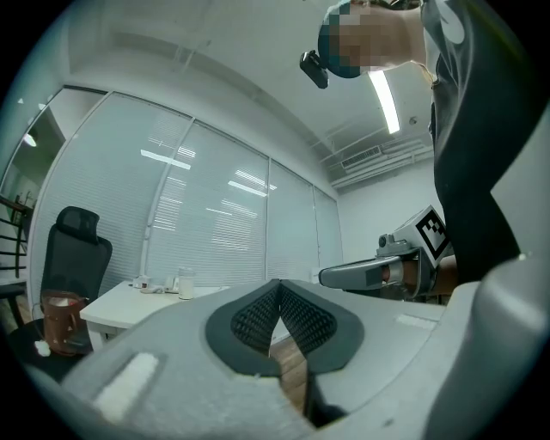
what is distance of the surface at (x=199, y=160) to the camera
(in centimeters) about 110.2 cm
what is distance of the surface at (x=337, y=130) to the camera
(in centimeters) about 218.3 cm
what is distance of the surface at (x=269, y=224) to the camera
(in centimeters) about 151.0 cm
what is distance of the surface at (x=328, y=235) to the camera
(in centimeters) about 240.8 cm
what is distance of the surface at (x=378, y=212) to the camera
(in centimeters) about 236.0 cm
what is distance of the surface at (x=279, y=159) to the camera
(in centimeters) about 188.2 cm
